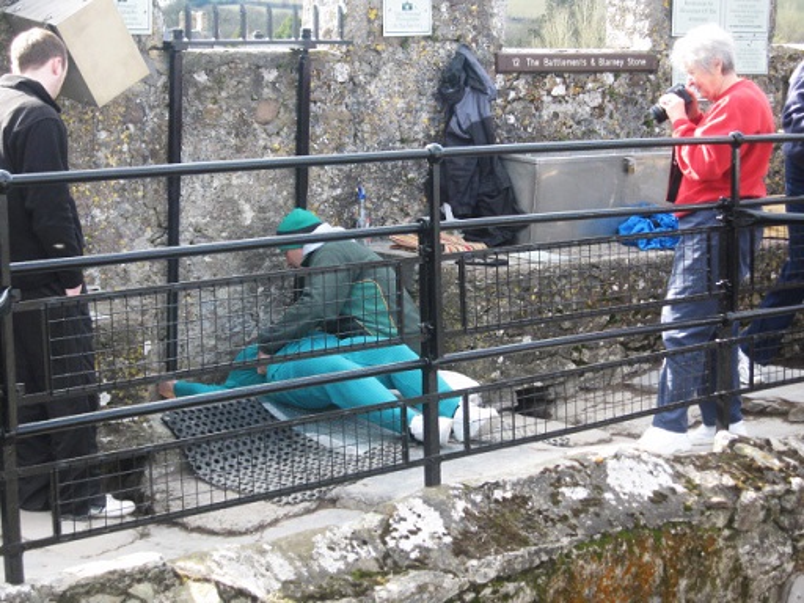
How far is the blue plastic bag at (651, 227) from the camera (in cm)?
730.5
